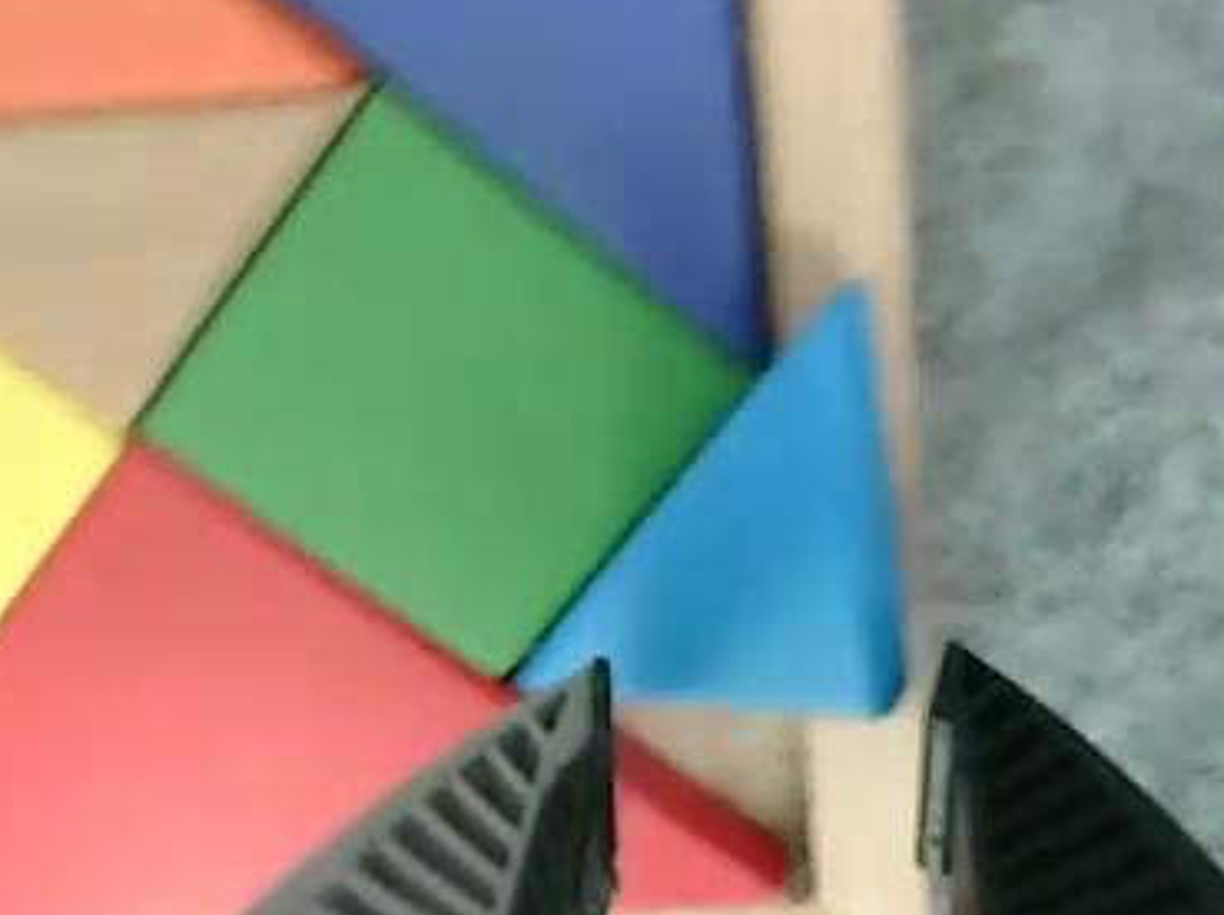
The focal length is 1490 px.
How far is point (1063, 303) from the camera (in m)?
0.126
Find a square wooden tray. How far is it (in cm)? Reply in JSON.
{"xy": [820, 51], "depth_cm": 11.5}
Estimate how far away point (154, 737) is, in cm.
14.0
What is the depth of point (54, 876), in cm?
14.7
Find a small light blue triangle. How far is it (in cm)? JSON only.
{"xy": [764, 555], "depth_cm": 12.6}
